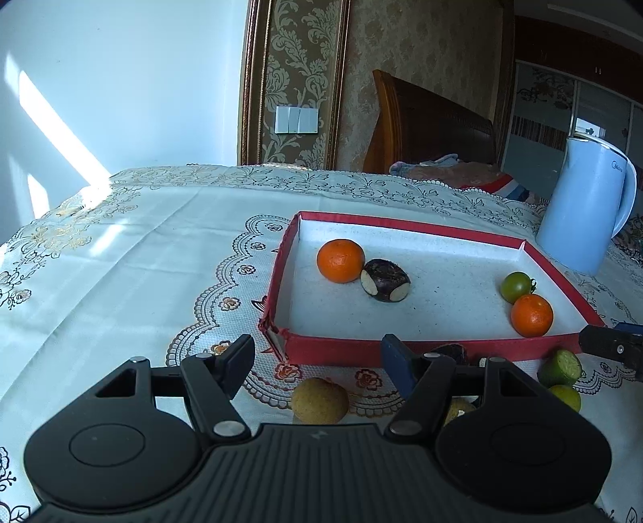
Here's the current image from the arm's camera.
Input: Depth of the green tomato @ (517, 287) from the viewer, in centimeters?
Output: I'd say 25.4 cm.
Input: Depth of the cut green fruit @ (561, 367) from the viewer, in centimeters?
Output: I'd say 16.3 cm.
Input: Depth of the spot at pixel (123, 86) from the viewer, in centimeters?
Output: I'd say 56.5 cm.
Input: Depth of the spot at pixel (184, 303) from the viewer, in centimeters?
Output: I'd say 22.9 cm.
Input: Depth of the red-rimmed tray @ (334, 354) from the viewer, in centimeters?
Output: I'd say 17.8 cm.
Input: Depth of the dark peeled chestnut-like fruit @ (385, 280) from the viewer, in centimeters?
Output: I'd say 24.8 cm.
